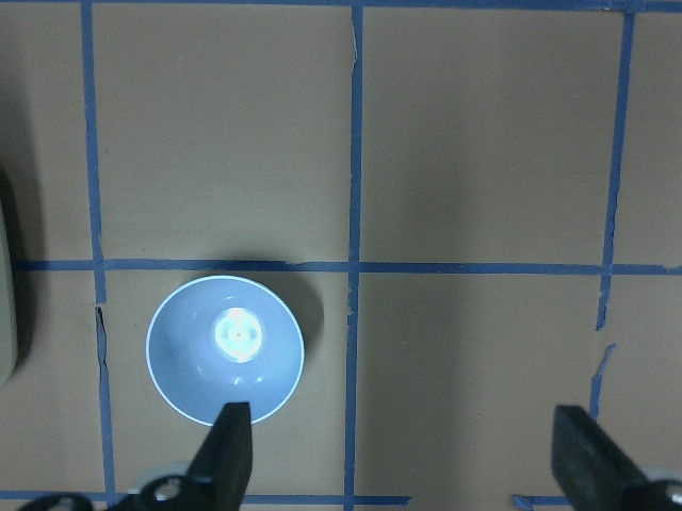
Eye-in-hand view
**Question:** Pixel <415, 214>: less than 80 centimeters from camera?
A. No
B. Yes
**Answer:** B

